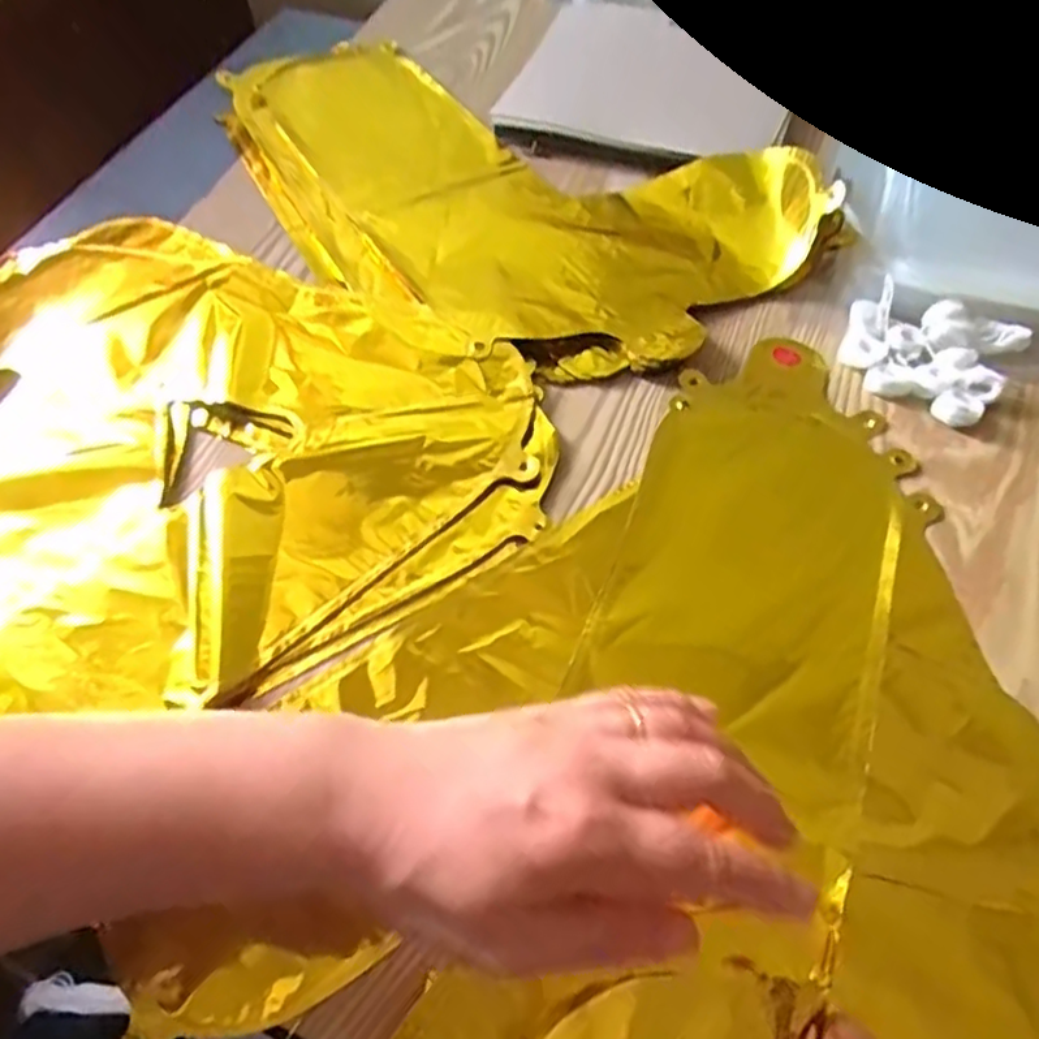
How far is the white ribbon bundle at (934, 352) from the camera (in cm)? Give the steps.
Edge pixels: (847, 323), (1005, 383)
Physical span ≈ 9.2 cm
Span in pixels = sqrt((1005 - 847)^2 + (383 - 323)^2) = 169 px
Focal length ≈ 790 px
Depth = focal length * physical span / span in pixels = 790 * 9.2 / 169 = 43.0 cm
